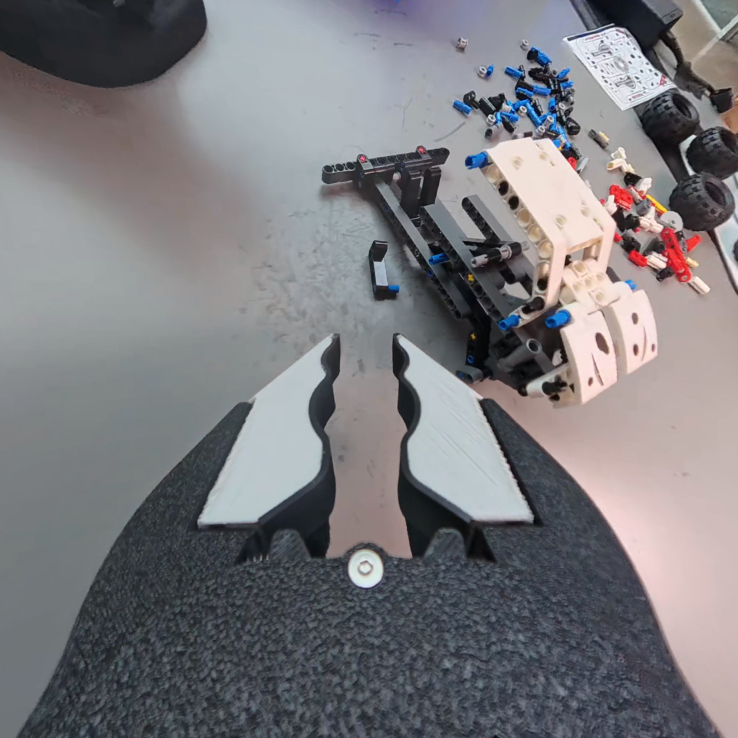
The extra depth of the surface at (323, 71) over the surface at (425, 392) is 0.138 m.
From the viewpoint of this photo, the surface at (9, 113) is 0.165 m away.
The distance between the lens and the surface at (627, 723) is 0.037 m.
